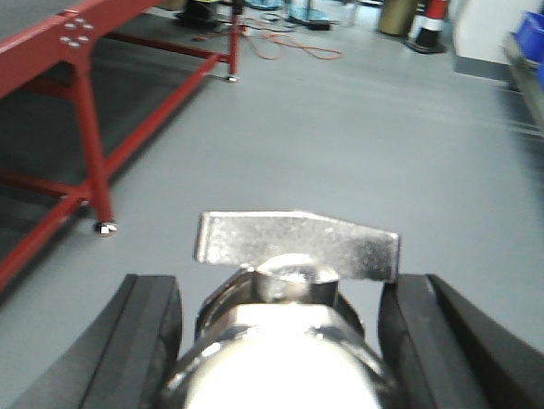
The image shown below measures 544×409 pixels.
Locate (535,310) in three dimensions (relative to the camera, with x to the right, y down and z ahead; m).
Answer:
(0.886, 0.354, 1.571)

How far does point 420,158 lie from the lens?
2.19 meters

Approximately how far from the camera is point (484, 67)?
2.91 metres

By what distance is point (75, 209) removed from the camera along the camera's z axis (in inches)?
61.27

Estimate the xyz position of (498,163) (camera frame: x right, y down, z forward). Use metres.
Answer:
(1.089, -0.200, 2.211)

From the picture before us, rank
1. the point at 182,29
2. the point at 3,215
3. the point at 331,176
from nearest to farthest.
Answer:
1. the point at 3,215
2. the point at 331,176
3. the point at 182,29

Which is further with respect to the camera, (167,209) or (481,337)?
(167,209)

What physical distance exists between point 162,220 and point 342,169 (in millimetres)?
823

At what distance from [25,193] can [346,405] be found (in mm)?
1913

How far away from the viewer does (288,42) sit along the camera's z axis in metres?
3.10

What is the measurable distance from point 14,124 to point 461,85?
2483 millimetres

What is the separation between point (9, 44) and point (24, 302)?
2.545ft

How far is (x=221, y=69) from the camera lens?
269.3cm

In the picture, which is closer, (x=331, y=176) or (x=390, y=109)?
(x=331, y=176)

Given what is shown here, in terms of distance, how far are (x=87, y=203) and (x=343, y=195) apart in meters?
1.00

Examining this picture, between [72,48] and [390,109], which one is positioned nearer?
[72,48]

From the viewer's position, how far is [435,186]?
2.04m

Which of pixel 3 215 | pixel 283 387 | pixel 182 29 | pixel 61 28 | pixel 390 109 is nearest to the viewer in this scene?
pixel 283 387

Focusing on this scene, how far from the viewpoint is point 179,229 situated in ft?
5.58

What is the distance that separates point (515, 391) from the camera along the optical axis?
7.9 cm

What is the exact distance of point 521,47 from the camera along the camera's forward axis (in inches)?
95.75

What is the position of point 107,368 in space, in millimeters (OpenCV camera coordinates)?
(-32, 32, 94)

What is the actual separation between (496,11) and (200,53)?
1769 millimetres
